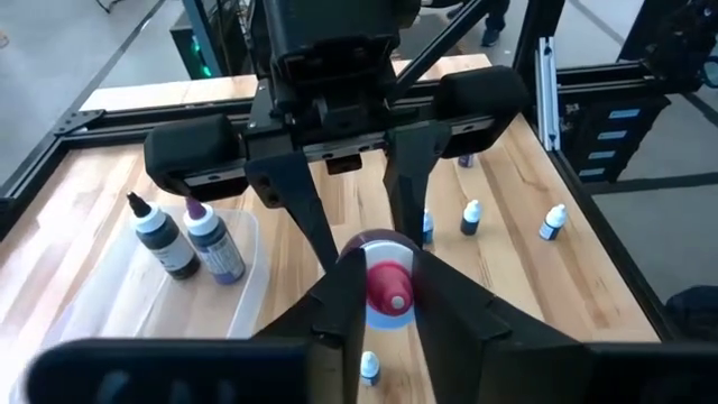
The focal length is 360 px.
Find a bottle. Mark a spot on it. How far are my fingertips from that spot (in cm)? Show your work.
Where the fingertips would meet: pixel (395, 269), depth ≈ 11.0 cm
Bottle: pixel (158, 233), depth ≈ 34.6 cm
Forward = object depth - fingertip depth = 34.6 - 11.0 = 23.6 cm
Right of the fingertips ≈ -20.5 cm
Down from the fingertips ≈ 0.8 cm
Distance = √(forward² + right² + down²) = √(23.6² + (-20.5)² + 0.8²) = 31.3 cm
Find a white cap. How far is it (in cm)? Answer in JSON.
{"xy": [370, 360], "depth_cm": 30.2}
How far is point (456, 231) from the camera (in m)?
0.437
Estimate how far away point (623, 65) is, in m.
0.621
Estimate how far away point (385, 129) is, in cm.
19.6
